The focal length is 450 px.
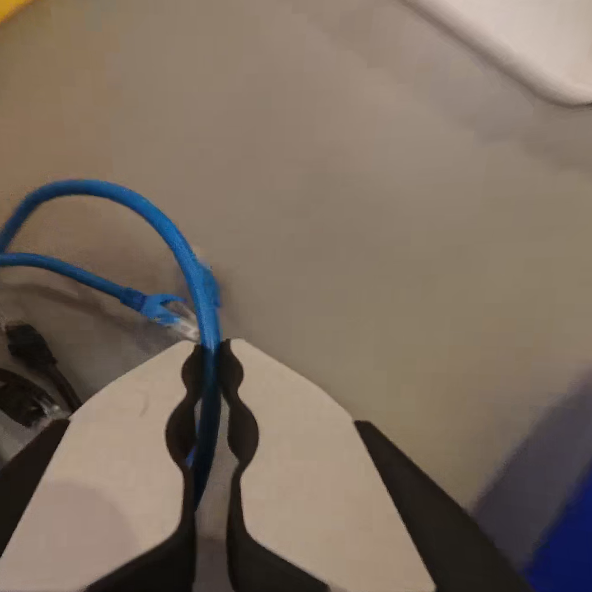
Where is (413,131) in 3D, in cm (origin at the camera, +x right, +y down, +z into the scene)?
(6.2, -9.0, 30.0)

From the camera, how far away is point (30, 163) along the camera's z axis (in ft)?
0.823

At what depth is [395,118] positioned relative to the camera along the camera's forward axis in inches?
11.91

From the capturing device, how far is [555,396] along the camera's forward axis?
245mm

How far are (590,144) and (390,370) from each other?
0.185 meters

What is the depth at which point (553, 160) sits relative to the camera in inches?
12.06

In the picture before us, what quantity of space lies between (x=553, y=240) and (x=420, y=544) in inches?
9.92

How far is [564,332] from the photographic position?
0.855 feet

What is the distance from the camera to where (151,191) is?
0.840 feet

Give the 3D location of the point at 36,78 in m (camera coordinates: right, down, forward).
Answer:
(-0.159, -0.128, 0.275)

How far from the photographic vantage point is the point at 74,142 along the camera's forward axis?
0.857ft

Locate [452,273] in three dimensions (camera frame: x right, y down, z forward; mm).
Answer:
(79, -8, 265)

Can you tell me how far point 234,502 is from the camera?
2.78 inches

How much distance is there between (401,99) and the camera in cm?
30.9
